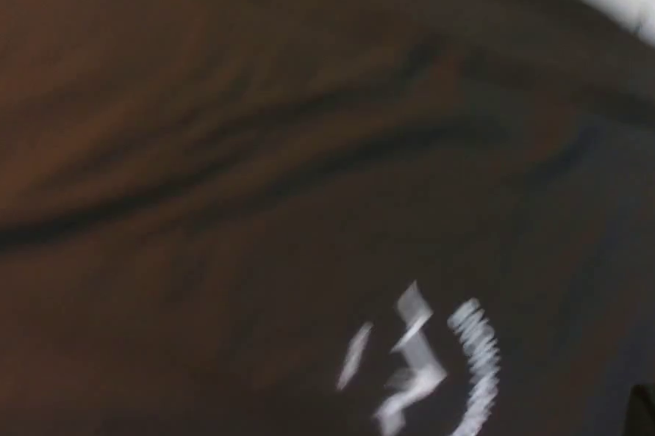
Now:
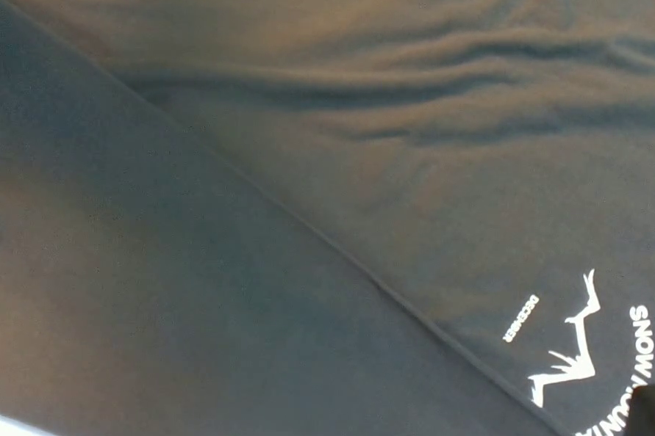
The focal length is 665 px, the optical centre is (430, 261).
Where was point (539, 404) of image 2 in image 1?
[400, 429]
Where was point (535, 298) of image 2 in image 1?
[369, 324]
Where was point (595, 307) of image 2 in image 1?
[428, 313]
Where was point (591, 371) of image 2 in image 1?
[441, 376]
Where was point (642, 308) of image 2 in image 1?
[472, 302]
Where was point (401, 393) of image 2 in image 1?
out of view
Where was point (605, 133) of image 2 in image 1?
[392, 149]
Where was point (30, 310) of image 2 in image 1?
out of view
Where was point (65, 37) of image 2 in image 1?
out of view
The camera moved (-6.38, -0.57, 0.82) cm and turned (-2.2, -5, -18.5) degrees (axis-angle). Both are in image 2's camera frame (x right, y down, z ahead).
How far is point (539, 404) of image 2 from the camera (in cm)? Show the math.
Match in image 1: (400, 429)
Lens distortion: small
With the camera's turn undone = (400, 429) rotated by (2.2, 5, 18.5) degrees = (410, 393)
Disparity in x = 410 − 539 = -129 px
Pixels from centre = 410 − 430 = -20 px
Depth = (focal length × move right − pixels from centre × move ahead) / disparity = (665 × (-6.38) − (-20) × 0.82) / (-129) = (-4242.7 − (-16.4)) / (-129) = -4226.3 / (-129) = 32.8 cm
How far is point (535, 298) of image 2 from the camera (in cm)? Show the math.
Match in image 1: (369, 324)
Lens distortion: small
With the camera's turn undone = (369, 324) rotated by (2.2, 5, 18.5) degrees = (414, 285)
Disparity in x = 414 − 535 = -121 px
Pixels from centre = 414 − 430 = -16 px
Depth = (focal length × move right − pixels from centre × move ahead) / disparity = (665 × (-6.38) − (-16) × 0.82) / (-121) = (-4242.7 − (-13.12)) / (-121) = -4229.58 / (-121) = 35.0 cm
